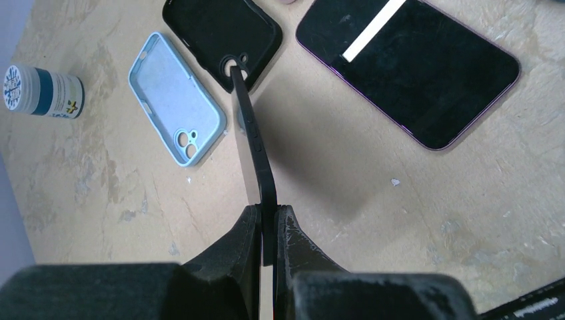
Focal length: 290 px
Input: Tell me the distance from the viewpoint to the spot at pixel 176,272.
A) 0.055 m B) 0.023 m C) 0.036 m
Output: C
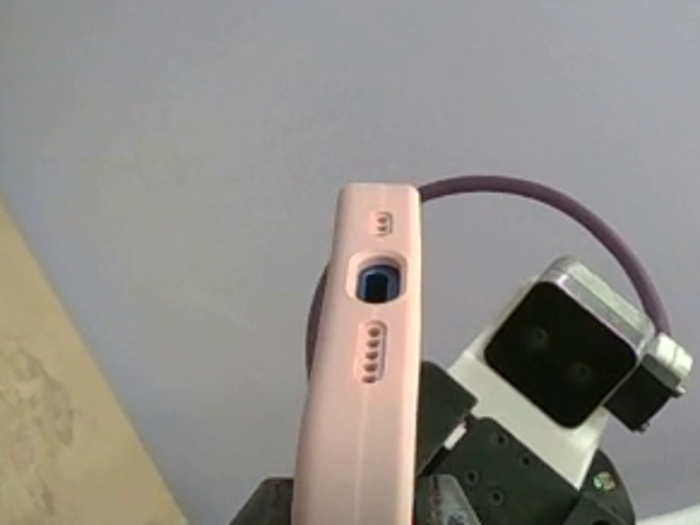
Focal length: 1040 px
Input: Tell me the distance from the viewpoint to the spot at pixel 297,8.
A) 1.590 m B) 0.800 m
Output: B
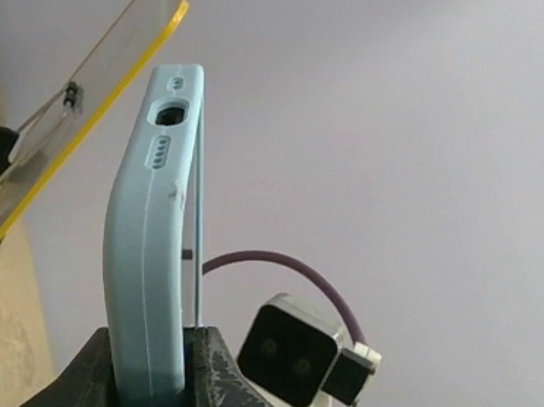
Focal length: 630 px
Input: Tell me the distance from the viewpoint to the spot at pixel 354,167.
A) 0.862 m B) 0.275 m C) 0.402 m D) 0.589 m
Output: A
